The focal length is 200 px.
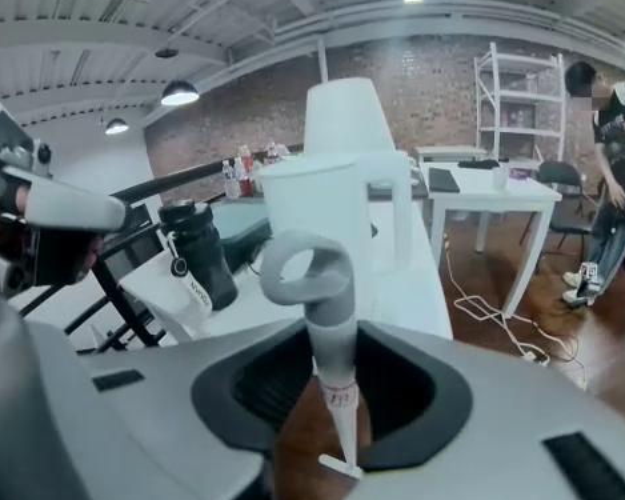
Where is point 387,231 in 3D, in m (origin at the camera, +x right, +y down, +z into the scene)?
(0.196, -0.046, 0.503)

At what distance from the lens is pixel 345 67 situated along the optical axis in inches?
82.32

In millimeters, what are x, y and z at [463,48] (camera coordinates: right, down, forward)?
(1950, -2604, 1368)

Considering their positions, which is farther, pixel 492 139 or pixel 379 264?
pixel 492 139

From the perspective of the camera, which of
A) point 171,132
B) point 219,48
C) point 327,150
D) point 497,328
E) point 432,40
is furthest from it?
point 171,132

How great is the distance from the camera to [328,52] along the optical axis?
2040 mm

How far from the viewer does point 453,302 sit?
1.091m

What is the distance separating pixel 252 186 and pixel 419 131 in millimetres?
2469

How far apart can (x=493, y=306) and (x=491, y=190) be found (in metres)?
0.790

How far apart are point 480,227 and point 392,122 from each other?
1.922 m

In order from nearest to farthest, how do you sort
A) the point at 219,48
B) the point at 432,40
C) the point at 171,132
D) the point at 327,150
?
the point at 327,150 → the point at 432,40 → the point at 219,48 → the point at 171,132

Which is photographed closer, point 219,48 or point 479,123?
point 479,123

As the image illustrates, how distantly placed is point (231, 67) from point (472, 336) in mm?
4595

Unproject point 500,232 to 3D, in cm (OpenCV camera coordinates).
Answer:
(189.7, -10.1, 153.1)

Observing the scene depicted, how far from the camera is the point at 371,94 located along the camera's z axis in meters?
0.297

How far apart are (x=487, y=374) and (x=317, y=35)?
3.488 meters

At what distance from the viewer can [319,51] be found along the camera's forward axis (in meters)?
1.978

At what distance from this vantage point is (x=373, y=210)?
2.099ft

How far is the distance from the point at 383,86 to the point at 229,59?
280.2 centimetres

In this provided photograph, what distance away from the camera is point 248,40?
224.1 centimetres

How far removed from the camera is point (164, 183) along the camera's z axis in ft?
3.096

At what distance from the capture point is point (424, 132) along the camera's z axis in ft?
7.239

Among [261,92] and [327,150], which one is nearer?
[327,150]
